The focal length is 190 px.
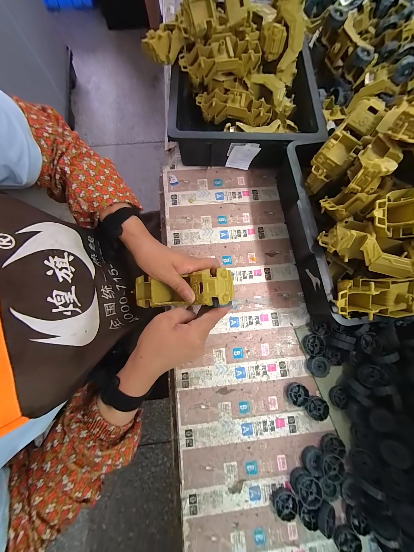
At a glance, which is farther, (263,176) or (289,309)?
(263,176)

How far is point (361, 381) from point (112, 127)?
1.899 meters

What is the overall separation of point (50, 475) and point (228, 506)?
28.5 centimetres

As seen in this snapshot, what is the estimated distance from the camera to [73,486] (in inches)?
8.43

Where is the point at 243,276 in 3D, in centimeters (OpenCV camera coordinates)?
(7.9, 0.1, 40.5)

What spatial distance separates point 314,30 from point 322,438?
97.8 centimetres

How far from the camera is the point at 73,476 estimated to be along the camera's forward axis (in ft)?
0.694

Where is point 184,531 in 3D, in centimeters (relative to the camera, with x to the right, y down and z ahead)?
(-3.6, 41.1, 30.4)

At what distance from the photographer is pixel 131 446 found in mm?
254

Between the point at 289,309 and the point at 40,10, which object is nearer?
the point at 289,309

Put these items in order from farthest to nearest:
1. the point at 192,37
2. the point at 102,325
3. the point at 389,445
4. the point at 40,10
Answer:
the point at 40,10 > the point at 192,37 > the point at 389,445 > the point at 102,325

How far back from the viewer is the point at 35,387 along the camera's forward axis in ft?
0.635

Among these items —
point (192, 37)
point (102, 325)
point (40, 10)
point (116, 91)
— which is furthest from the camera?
point (116, 91)

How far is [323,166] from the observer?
12.36 inches

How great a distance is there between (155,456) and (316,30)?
1620mm

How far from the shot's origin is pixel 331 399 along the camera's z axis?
1.162ft

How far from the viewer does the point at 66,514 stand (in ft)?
0.707

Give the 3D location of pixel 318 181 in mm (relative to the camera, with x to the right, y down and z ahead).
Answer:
(199, -168, 336)

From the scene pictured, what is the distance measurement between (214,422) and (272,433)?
109 millimetres

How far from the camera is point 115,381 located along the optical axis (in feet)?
0.805

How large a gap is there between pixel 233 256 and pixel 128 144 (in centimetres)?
142.4

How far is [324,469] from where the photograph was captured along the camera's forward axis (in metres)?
0.319

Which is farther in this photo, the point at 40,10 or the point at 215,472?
the point at 40,10
